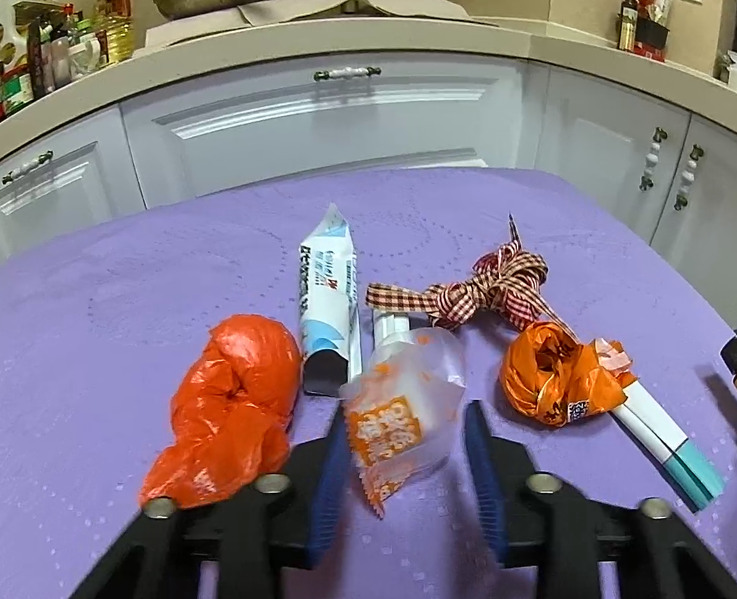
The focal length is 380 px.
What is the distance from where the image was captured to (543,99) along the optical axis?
0.687 m

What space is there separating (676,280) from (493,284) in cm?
18.1

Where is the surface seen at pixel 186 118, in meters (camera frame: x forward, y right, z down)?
(0.543, -0.315, -0.305)

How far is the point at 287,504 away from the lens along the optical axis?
0.242 feet

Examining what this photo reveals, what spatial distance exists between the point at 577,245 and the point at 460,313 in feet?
0.497

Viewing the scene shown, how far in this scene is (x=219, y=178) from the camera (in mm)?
630

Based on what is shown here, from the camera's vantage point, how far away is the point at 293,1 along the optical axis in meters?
0.554

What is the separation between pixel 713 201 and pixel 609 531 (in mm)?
627

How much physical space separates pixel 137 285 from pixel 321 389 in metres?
0.183

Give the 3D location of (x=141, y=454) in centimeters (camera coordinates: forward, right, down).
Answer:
(14.7, -11.0, 7.0)

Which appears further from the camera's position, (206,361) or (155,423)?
(155,423)

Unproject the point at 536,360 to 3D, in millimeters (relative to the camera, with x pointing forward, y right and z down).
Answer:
(144, 68, 25)

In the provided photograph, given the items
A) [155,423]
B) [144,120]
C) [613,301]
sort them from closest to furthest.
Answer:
[155,423] → [613,301] → [144,120]

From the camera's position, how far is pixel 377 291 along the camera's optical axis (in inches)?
7.54

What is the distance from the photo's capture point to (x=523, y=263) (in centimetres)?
18.9

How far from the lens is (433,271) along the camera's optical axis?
0.240 metres

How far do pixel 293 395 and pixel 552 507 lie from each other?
109mm

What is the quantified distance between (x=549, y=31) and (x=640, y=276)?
0.822m

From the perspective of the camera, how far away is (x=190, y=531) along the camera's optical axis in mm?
66

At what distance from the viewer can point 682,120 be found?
40.2 centimetres

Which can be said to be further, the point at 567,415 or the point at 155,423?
the point at 155,423

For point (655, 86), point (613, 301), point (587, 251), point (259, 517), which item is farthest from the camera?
point (655, 86)

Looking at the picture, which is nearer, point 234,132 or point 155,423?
point 155,423
